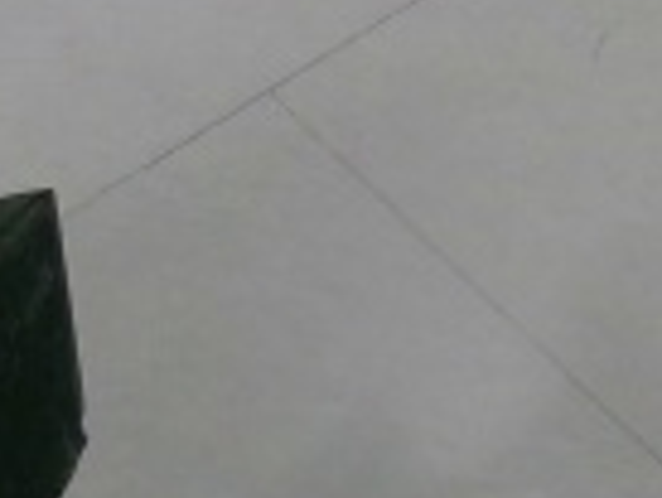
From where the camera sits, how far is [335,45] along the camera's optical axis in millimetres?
178

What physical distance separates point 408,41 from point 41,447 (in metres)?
0.11

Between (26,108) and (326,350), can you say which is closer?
(326,350)

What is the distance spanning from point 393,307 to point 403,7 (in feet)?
0.20

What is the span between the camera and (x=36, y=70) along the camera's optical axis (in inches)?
6.93

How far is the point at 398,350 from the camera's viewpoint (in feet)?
0.48

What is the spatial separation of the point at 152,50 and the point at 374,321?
0.206 ft

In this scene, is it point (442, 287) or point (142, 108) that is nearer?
point (442, 287)

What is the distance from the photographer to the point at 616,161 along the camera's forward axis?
0.16 metres

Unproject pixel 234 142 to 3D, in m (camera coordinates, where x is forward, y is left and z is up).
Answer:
(0.167, 0.015, 0.016)

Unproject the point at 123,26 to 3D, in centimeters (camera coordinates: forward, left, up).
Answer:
(18.1, 3.4, 3.6)

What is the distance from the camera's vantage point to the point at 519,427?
0.14 meters

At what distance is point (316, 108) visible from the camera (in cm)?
17.0

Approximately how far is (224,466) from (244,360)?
0.052 feet

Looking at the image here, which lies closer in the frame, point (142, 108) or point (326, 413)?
point (326, 413)

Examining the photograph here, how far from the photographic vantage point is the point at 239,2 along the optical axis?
0.604ft

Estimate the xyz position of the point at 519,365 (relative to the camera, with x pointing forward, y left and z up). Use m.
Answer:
(0.143, -0.026, -0.016)

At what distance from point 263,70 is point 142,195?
0.03 m

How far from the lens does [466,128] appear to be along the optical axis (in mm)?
167

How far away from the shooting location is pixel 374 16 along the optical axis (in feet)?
0.60
